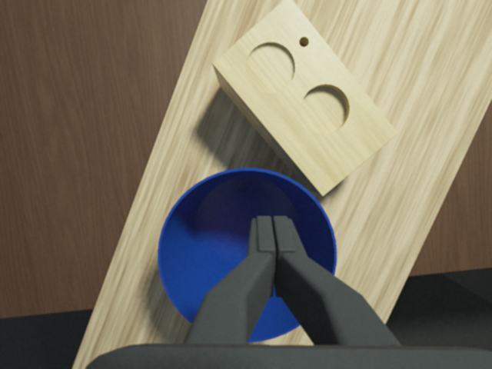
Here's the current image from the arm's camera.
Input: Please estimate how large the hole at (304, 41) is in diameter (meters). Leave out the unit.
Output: 0.008
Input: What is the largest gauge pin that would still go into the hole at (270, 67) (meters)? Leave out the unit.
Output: 0.040
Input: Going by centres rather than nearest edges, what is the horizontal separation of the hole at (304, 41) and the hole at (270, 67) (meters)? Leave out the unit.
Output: 0.033
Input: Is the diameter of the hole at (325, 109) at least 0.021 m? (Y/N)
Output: Y
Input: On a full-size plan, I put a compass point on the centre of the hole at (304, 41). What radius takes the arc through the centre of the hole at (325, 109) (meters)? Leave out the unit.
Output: 0.056
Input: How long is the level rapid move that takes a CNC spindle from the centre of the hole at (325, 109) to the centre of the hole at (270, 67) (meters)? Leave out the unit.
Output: 0.056
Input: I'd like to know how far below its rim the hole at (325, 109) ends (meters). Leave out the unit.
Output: 0.007
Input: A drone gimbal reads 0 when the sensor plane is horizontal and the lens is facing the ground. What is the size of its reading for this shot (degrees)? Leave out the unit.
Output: 5
